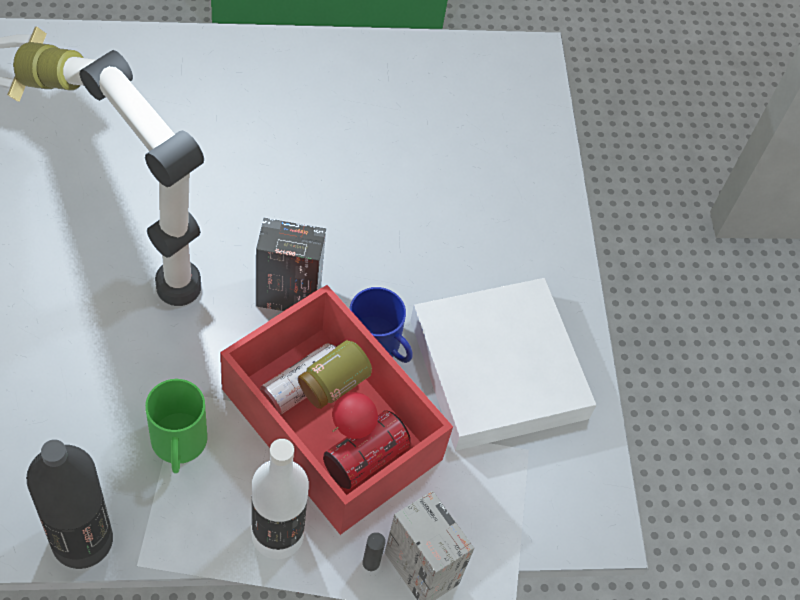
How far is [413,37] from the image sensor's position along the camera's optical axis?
2.39 meters

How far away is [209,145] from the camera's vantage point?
2217mm

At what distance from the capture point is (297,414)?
1.97m

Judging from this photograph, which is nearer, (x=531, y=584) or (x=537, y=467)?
(x=537, y=467)

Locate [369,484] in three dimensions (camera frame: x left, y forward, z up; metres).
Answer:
(0.043, 1.791, -0.260)

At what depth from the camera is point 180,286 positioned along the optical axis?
2020 millimetres

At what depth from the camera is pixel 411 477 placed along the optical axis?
190.4cm

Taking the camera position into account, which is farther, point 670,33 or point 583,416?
point 670,33

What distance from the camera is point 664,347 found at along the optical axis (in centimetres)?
313.6

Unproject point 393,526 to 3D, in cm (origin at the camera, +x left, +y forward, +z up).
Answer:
(0.9, 176.6, -31.4)

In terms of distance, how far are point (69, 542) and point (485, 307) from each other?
0.74 m

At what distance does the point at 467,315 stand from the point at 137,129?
1.949 ft

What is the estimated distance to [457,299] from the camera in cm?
204.3

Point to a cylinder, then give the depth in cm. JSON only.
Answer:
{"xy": [373, 551], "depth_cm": 178.1}

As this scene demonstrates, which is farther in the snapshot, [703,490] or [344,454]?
[703,490]

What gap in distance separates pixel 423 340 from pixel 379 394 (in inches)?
4.37

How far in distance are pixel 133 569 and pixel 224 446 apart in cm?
22.8

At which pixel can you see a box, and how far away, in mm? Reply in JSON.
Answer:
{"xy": [428, 548], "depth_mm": 1715}

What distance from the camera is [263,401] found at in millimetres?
1841
